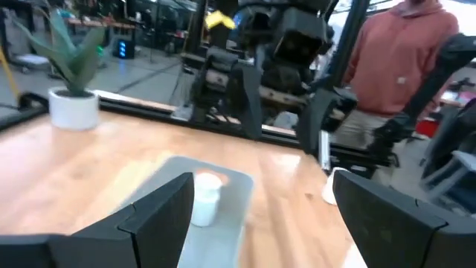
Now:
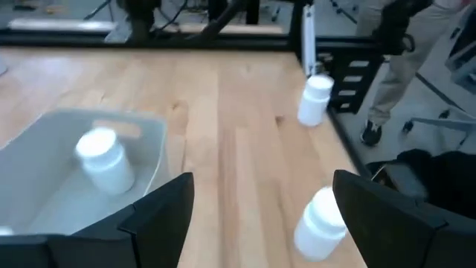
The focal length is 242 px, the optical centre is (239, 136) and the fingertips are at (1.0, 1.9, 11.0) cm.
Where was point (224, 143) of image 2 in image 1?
[273, 207]
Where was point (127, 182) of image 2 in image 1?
[210, 219]
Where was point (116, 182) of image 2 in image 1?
[206, 216]
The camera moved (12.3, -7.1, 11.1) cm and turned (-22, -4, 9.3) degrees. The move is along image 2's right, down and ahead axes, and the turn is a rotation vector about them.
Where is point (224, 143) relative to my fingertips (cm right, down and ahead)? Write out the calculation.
Match in image 1: (273, 207)
Lens distortion: small
Corrected for the turn = (273, 207) rotated by (22, 4, -9.3) degrees = (293, 105)
Disparity in x = 293 - 224 = 69 px
Pixels from centre = 293 - 239 = 54 px
Depth = (focal length * move right - pixels from centre * move ahead) / disparity = (242 * 12.3 - 54 * 11.1) / 69 = (2976.6 - 599.4) / 69 = 2377.2 / 69 = 34.5 cm
Right of the camera = (x - centre x) * depth / focal length = (224 - 239) * 34.5 / 242 = -2.1 cm
Down from the camera = (y - centre y) * depth / focal length = (143 - 136) * 34.5 / 242 = 1.0 cm
From the fingertips = (right, down, depth) - fingertips = (-2.1, 1.0, 34.5) - (1.0, 1.9, 11.0) = (-3.1, -0.9, 23.5) cm
If I closed now, would that point be between the fingertips? no
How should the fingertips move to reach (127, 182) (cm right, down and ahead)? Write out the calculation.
Match in image 1: (210, 219)
Lens distortion: small
Corrected for the turn = (210, 219) rotated by (22, 4, -9.3) degrees = (234, 125)
Disparity in x = 234 - 127 = 107 px
Pixels from centre = 234 - 239 = -5 px
Depth = (focal length * move right - pixels from centre * move ahead) / disparity = (242 * 12.3 - (-5) * 11.1) / 107 = (2976.6 - (-55.5)) / 107 = 3032.1 / 107 = 28.3 cm
Right of the camera ~ -13.3 cm
Down from the camera ~ 5.4 cm
From the fingertips = (right, down, depth) - fingertips = (-13.3, 5.4, 28.3) - (1.0, 1.9, 11.0) = (-14.3, 3.5, 17.3) cm
If I closed now, would that point be between the fingertips? no
